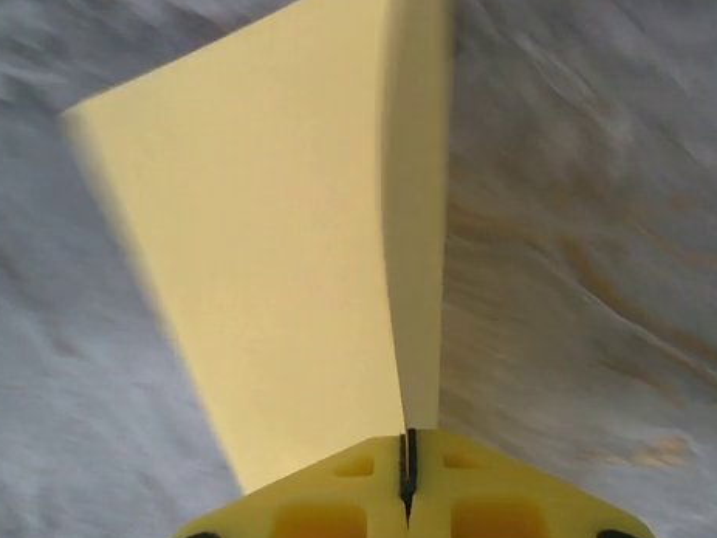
What's the 3D distance point (98, 89) to the paper plane at pixel (277, 267)? Reply in plain English.
My estimate is 12.2 centimetres.

How far does the camera sit from point (462, 503)? Reply in plain English.
It's roughly 7.1 centimetres from the lens.

Checking: how far is the paper plane at pixel (277, 267) from my camera right now? Reply in plain English.
It's 19.4 centimetres away.

Does the gap between the lens and point (487, 48) exceed 6.2 centimetres? Answer yes or no.
yes

How far off is point (411, 17) from whoever took this picture? Reply in plain English.
Around 16.3 centimetres.

Please tell me the depth of point (279, 191) as seen from the camera. Reply in plain English.
About 19.2 centimetres from the camera.

